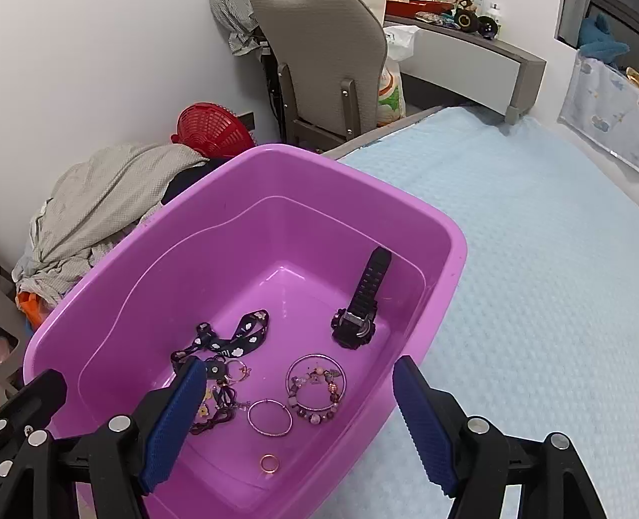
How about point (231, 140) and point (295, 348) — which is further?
point (231, 140)

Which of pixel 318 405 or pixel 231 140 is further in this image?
pixel 231 140

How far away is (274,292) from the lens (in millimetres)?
419

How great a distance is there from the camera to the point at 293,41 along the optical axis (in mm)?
707

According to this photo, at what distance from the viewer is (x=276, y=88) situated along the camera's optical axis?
105.2cm

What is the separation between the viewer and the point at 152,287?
0.28 meters

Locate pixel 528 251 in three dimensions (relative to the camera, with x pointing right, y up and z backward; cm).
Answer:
(39.0, 2.4, -47.7)

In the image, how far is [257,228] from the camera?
379 mm

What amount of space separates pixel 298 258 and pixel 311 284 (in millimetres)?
40

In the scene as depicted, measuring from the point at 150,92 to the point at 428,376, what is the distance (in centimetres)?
121.1

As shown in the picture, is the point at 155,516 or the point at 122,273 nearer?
the point at 155,516

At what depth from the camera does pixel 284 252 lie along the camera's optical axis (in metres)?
0.43

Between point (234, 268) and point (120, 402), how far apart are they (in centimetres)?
22.0

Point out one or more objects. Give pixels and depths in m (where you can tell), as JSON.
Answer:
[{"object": "beaded bracelet", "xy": [317, 389]}, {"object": "purple plastic tub", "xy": [448, 242], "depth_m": 0.248}, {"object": "thin bangle", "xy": [268, 417]}, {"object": "black patterned strap", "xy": [230, 341], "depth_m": 0.361}, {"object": "small ring", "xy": [268, 463]}, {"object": "black watch", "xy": [360, 310], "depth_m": 0.331}]

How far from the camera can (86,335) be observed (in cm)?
22.0

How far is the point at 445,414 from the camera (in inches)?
3.02

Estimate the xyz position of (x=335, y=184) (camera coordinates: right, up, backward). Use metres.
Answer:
(0.017, 0.077, -0.310)

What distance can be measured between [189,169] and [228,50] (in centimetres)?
66.7
